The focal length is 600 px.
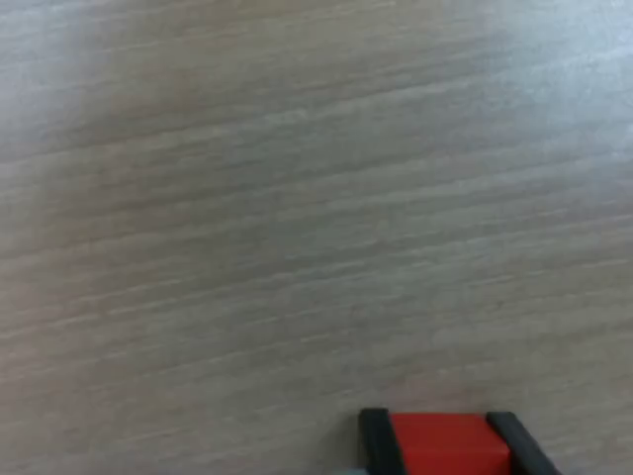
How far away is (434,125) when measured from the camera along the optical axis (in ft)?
0.528

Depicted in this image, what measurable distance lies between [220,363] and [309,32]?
90 millimetres

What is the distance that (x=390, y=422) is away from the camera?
0.496ft

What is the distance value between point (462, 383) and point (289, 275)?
0.181ft

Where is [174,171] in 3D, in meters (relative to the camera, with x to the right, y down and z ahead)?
(-0.037, -0.018, 0.157)

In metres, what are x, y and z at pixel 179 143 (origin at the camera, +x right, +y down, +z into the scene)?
(-0.035, -0.025, 0.157)

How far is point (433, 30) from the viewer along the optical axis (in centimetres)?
16.0

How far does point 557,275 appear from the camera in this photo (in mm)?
165

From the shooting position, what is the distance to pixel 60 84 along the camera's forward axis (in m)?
0.155

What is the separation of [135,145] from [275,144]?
0.118ft

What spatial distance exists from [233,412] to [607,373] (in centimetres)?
10.2

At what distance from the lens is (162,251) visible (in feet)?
0.518

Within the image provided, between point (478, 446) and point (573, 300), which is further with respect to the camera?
point (573, 300)

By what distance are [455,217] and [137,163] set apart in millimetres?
85

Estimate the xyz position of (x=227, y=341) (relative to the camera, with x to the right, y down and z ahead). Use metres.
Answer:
(-0.023, 0.027, 0.160)

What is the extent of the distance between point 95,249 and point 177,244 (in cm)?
2.1

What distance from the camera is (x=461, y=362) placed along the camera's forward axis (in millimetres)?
164

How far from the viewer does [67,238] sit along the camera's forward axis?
156 mm

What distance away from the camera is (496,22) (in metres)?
0.161
